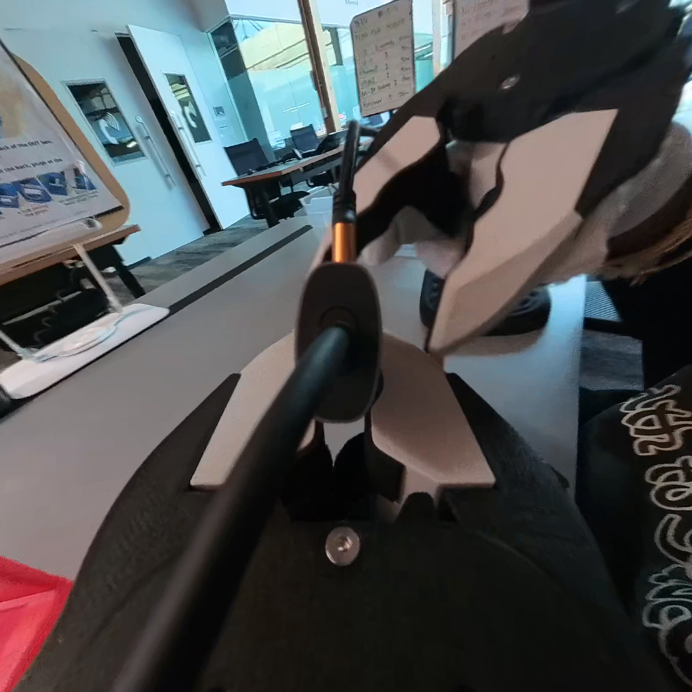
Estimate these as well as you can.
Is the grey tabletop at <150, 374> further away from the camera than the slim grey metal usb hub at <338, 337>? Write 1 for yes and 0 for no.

1

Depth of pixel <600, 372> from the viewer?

105.4 cm

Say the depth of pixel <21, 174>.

38.4 cm

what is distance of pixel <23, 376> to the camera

43.0 cm

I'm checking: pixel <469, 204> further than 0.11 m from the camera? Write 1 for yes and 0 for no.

1

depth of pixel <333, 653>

3.9 cm

